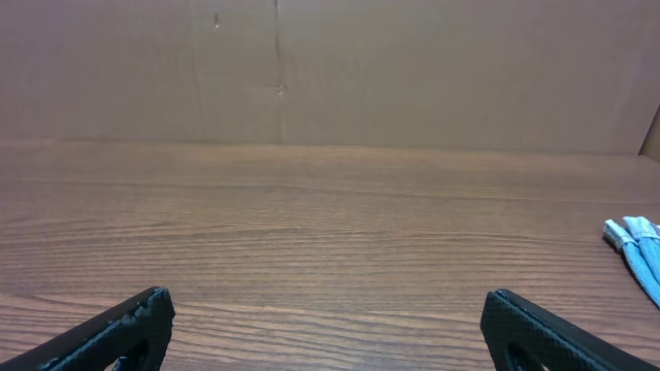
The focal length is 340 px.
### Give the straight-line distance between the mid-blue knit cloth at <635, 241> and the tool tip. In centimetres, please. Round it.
44

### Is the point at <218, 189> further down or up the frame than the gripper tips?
up

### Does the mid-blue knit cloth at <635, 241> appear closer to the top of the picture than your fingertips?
yes

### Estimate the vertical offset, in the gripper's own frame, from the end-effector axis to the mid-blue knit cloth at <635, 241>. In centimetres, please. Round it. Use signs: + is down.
14

